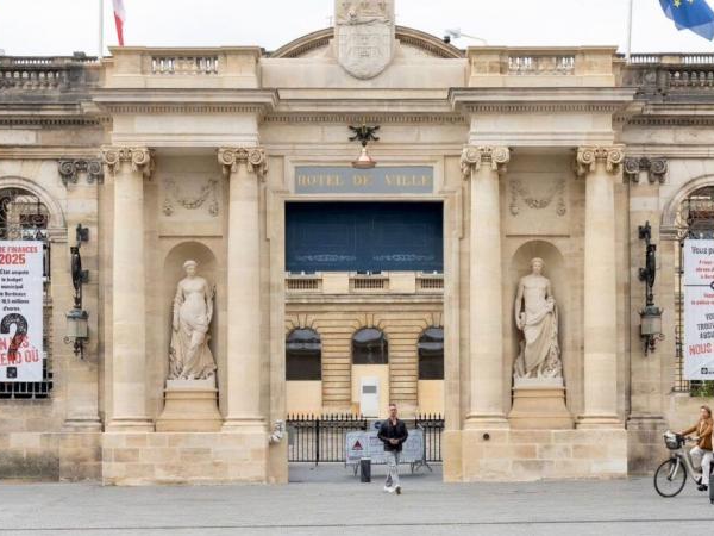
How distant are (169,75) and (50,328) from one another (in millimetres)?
6124

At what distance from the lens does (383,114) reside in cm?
3334

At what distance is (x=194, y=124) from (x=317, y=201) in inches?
112

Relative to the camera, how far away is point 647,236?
33.7 meters

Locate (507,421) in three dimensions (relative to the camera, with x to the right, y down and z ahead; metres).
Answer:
(2.84, 2.89, 32.99)

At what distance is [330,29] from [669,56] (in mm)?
23061

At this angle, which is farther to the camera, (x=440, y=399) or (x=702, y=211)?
(x=440, y=399)

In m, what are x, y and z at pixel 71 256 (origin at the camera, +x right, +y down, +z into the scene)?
(-5.48, -0.22, 33.61)

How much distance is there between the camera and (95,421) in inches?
1322

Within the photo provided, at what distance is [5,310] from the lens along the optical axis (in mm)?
34086

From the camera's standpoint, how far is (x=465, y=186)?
3331 cm

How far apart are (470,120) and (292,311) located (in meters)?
33.9

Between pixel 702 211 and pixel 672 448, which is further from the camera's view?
pixel 702 211

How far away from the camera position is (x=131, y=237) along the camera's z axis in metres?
32.7

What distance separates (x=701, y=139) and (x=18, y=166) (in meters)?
13.3

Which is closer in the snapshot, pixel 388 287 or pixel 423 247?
pixel 423 247

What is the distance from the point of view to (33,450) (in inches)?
1327

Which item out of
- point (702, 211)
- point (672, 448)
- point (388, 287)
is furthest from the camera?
point (388, 287)

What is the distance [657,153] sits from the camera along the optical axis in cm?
3404

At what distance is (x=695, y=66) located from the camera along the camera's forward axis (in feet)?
113

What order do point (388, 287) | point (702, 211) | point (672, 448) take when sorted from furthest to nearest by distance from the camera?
point (388, 287) → point (702, 211) → point (672, 448)

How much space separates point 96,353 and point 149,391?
142 centimetres

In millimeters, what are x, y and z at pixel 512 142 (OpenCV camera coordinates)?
(2915, -2357, 32803)
